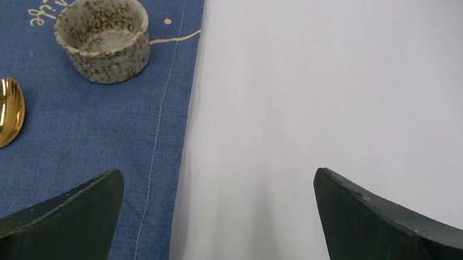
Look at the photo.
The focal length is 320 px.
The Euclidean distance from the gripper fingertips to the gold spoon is 18 centimetres.
